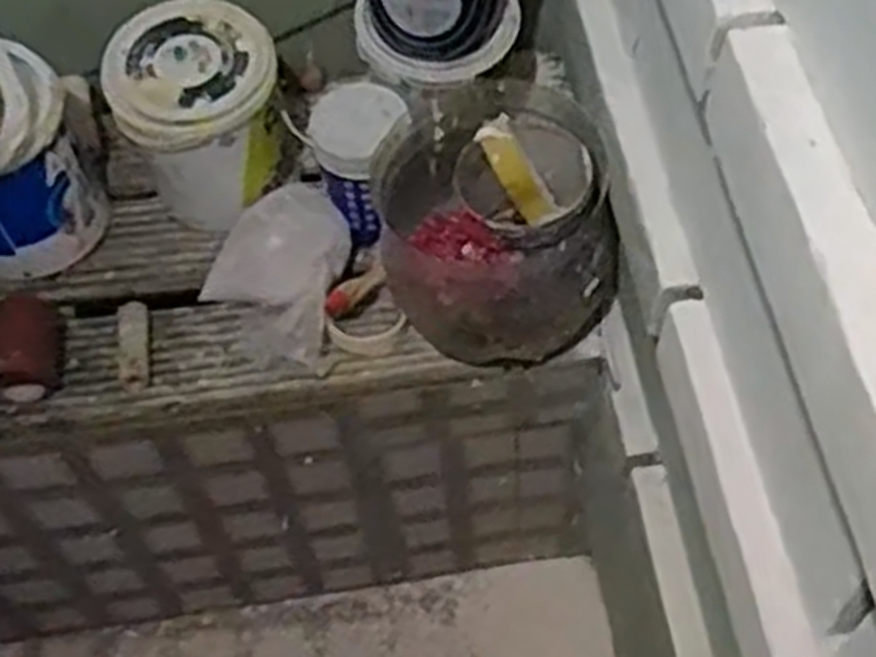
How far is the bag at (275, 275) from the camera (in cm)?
122.1
